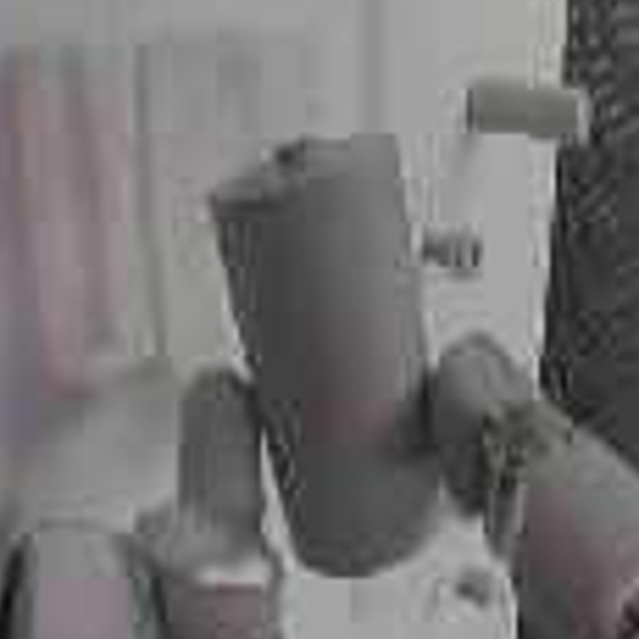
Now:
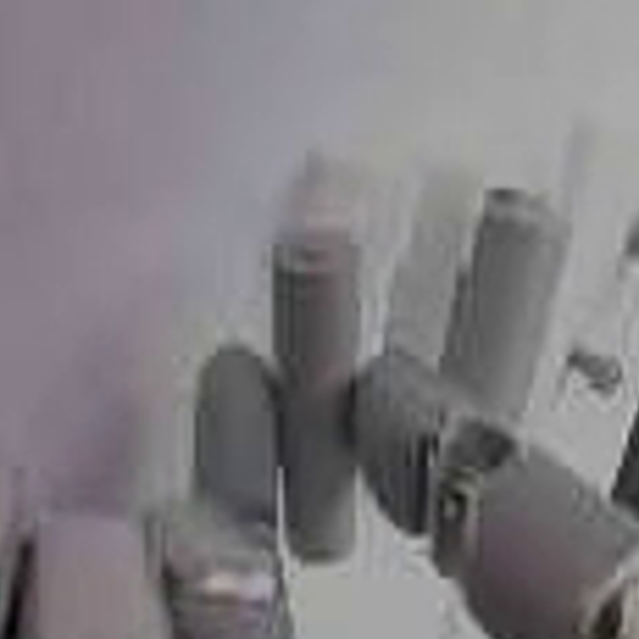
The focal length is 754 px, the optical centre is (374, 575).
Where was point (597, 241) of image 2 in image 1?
[439, 118]
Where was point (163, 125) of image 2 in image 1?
out of view
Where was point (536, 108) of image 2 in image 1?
out of view
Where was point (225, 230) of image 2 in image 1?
out of view
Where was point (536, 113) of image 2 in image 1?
out of view
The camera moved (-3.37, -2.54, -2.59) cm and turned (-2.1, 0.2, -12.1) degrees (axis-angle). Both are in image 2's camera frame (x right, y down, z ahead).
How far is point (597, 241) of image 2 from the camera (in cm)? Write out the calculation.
Same point in image 1: (439, 118)
Lens distortion: too large to triangulate
Depth ≈ 25.3 cm
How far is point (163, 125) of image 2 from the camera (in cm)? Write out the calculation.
Same point in image 1: out of view, so can't triangulate
Depth ≈ 11.2 cm
